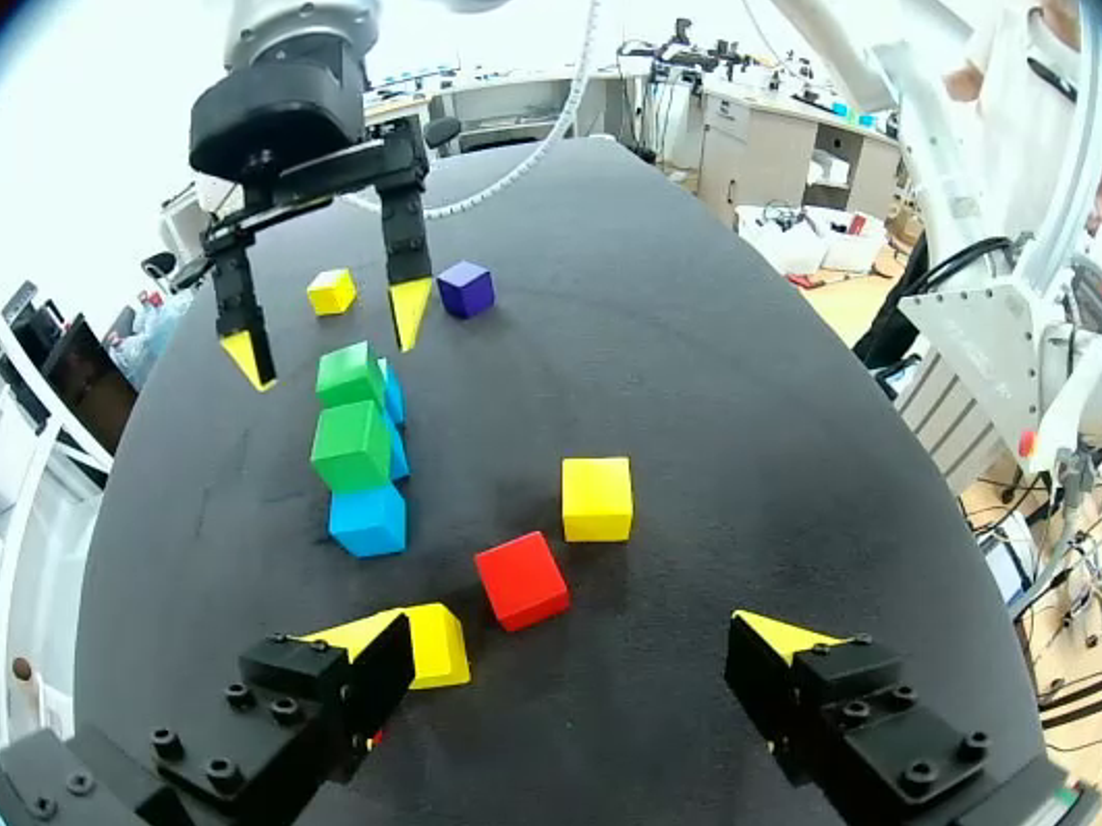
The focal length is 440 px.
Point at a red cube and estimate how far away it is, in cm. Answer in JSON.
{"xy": [517, 571], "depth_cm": 17.3}
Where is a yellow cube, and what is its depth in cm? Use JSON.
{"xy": [596, 484], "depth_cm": 19.4}
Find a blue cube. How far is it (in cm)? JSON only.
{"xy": [366, 521], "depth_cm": 18.6}
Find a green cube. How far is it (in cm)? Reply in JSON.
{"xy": [351, 443], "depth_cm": 17.6}
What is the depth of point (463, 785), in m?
0.144
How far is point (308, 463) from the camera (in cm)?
24.4
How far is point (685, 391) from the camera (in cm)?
26.6
